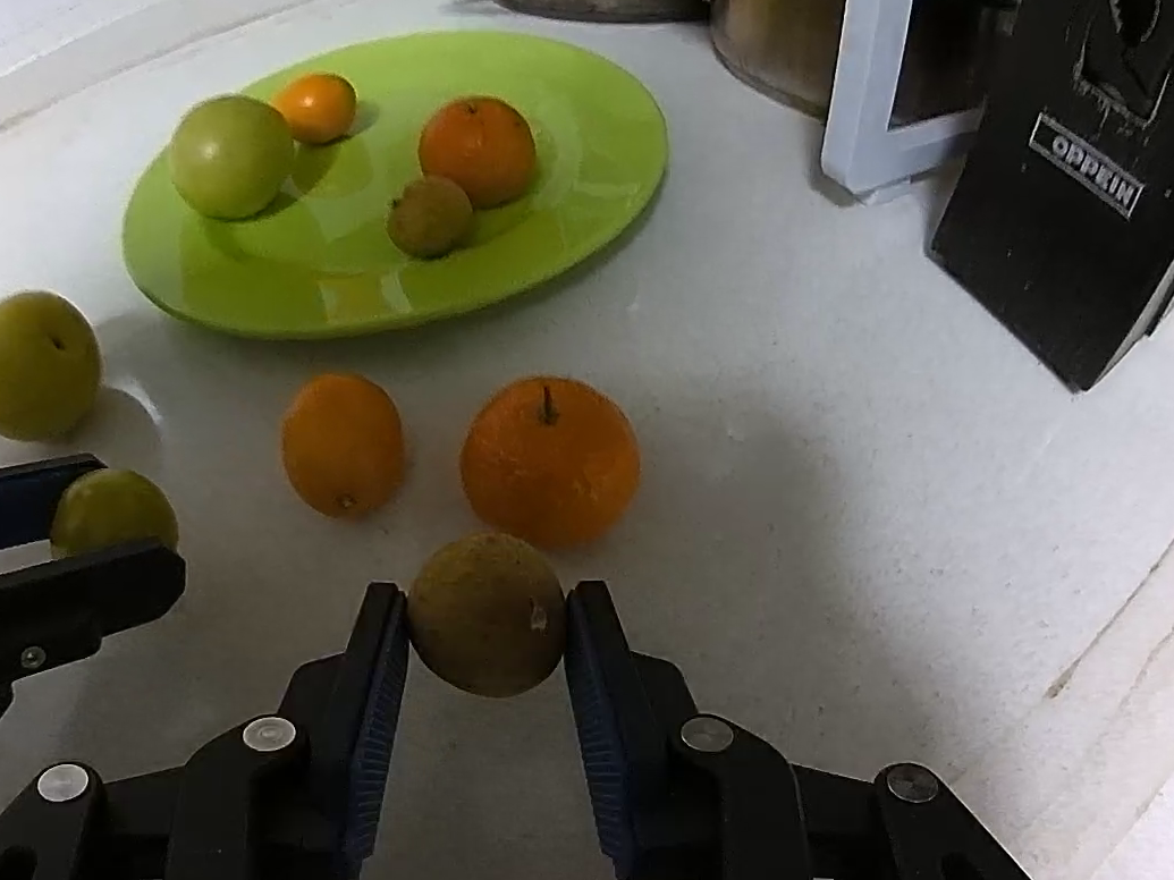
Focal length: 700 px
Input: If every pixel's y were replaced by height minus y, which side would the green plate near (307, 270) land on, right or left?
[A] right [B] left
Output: B
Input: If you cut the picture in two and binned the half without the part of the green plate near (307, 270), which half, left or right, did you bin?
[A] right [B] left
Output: A
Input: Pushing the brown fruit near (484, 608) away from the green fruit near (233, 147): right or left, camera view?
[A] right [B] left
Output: A
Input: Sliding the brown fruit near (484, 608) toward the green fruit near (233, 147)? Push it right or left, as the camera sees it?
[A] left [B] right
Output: A
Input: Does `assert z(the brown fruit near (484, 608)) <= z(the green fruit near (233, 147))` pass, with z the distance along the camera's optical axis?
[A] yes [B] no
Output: A
